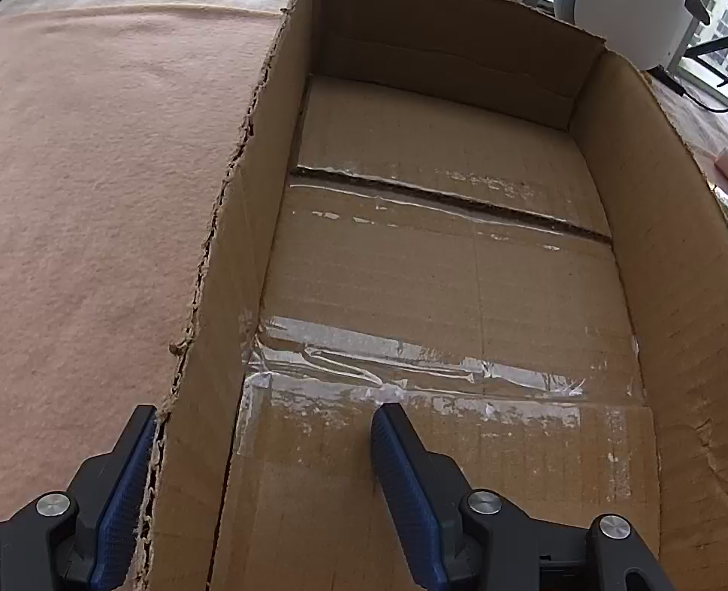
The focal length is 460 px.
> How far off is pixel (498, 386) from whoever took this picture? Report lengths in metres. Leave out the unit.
0.14
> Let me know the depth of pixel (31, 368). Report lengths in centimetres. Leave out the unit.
12
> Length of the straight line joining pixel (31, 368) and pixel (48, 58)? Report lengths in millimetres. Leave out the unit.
200
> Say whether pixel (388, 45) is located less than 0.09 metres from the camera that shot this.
Nope
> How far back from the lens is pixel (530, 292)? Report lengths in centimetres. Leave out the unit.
16
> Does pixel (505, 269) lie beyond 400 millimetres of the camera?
Nope
